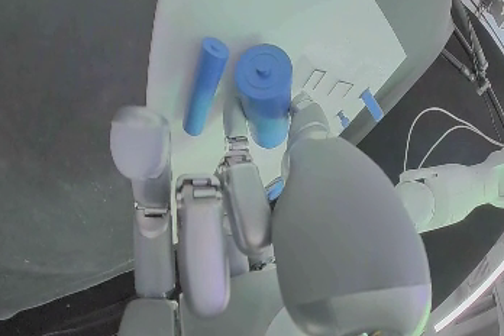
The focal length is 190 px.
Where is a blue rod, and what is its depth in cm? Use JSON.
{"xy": [206, 86], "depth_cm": 9.2}
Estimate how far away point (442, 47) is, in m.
0.484
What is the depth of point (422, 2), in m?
0.185
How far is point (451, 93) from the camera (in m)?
0.546
